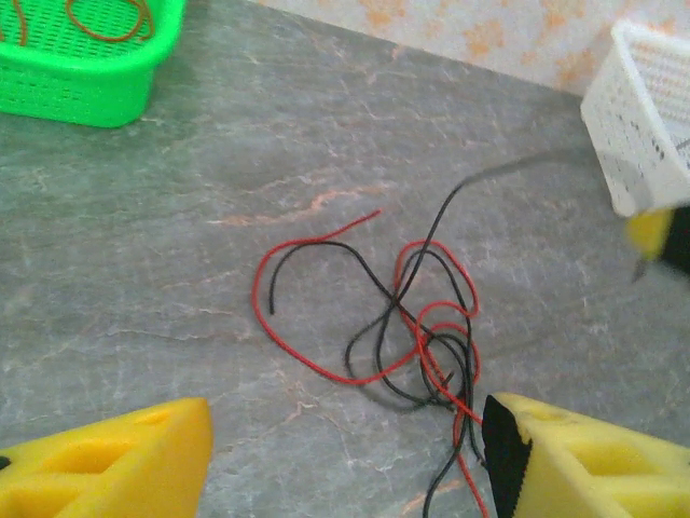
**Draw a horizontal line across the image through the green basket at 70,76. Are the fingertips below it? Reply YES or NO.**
YES.

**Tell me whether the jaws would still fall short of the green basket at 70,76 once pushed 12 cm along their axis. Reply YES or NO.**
YES.

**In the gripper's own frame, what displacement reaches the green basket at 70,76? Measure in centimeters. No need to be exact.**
19 to the left, 6 up and 24 forward

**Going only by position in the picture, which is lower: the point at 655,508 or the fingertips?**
The point at 655,508.

